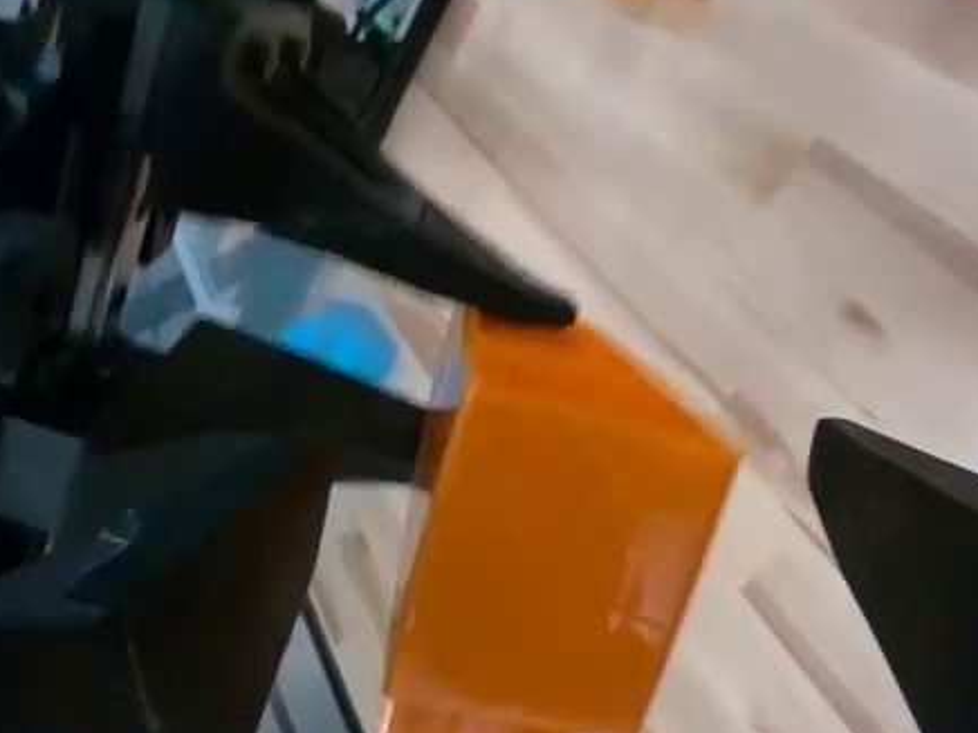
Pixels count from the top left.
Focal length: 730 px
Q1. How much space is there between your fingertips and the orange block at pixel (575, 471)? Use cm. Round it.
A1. Roughly 2 cm.

